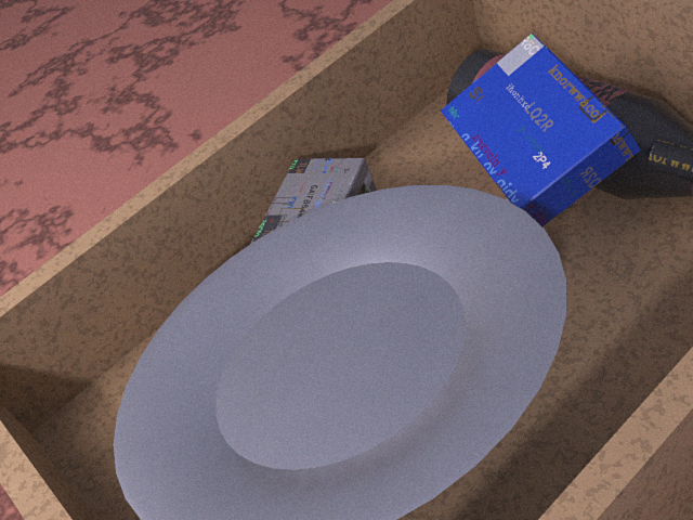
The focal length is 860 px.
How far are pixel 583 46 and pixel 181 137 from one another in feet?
0.964

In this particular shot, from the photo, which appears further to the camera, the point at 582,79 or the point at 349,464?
the point at 582,79

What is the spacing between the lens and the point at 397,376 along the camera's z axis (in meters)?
0.341

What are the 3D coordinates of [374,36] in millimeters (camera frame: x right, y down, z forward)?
(16, -134, 515)

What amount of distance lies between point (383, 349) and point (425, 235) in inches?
2.54

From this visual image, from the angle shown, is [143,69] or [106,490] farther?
[143,69]

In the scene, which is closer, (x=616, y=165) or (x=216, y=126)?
(x=616, y=165)

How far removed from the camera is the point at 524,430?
1.252ft

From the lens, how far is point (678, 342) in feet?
1.278

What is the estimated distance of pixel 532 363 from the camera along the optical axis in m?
0.303

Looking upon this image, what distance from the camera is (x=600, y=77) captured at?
51.5 cm

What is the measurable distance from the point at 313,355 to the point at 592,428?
0.125m

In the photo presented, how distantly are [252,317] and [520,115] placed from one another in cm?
16.7

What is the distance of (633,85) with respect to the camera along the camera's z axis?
0.499 metres

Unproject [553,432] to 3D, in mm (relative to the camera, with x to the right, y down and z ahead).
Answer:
(91, 75, 377)

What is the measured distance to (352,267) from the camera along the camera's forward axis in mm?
409

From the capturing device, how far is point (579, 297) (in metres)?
0.424

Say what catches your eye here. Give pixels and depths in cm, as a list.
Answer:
- plate [344, 362]: 36.0 cm
- box [539, 131]: 42.1 cm
